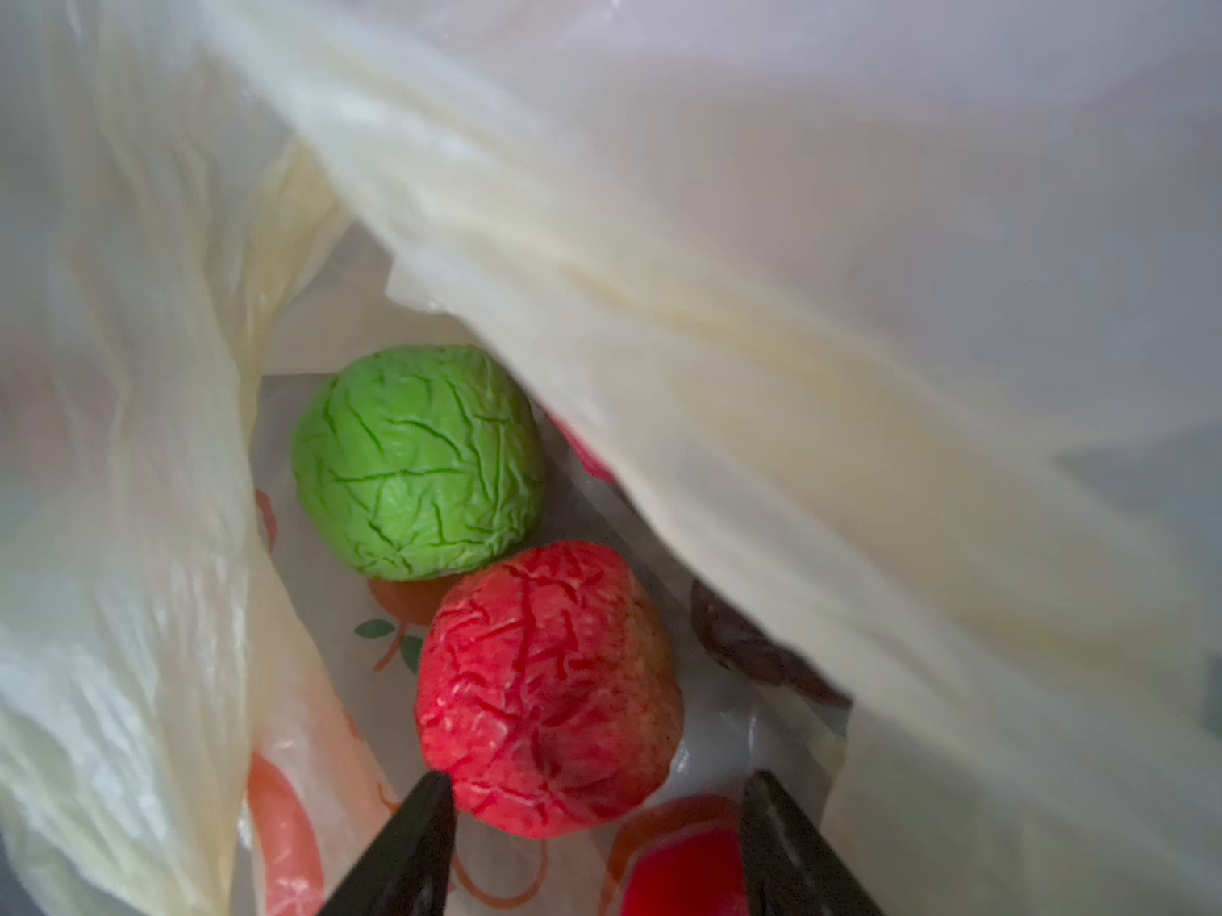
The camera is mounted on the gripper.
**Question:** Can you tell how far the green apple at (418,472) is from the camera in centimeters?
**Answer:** 12.0 cm

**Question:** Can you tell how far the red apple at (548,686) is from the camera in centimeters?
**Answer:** 10.8 cm

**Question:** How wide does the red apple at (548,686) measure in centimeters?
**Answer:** 5.6 cm

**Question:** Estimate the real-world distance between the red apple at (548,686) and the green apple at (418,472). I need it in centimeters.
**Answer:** 5.2 cm

